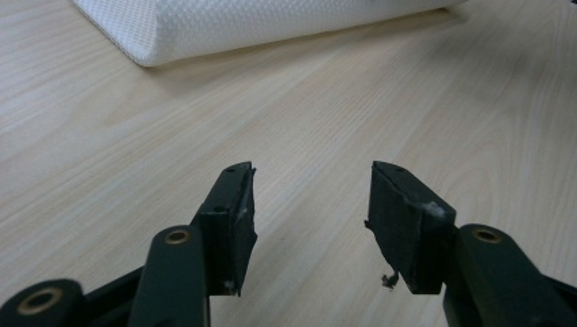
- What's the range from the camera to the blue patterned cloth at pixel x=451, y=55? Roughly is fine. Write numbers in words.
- not in view
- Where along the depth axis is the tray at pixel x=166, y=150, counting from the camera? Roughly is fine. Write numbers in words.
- not in this picture
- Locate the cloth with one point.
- x=259, y=26
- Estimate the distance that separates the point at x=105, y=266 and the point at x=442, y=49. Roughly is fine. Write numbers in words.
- twenty-nine centimetres
